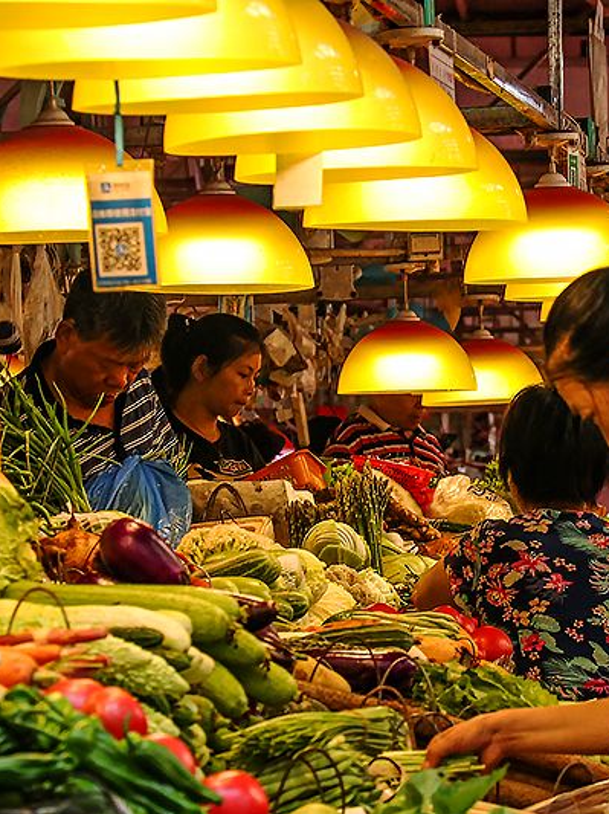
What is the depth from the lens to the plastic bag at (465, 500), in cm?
794.5
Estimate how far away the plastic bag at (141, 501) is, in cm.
506.6
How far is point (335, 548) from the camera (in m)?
6.180
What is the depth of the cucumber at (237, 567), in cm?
475.0
